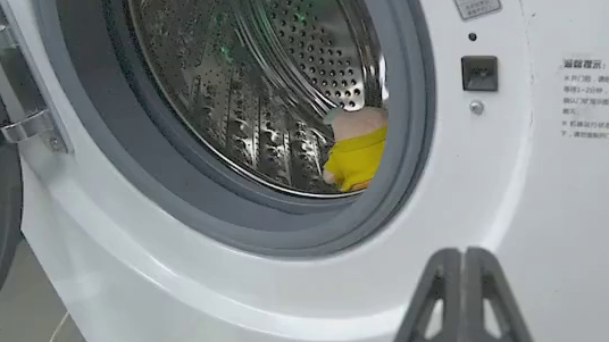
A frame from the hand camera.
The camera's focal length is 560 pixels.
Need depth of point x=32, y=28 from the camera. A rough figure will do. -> 53 centimeters.
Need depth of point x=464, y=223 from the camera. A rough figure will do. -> 39 centimeters.
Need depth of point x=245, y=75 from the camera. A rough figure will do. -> 68 centimeters.
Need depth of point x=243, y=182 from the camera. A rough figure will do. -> 60 centimeters.
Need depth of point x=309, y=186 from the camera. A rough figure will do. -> 66 centimeters.
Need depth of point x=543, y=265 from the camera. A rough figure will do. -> 35 centimeters.
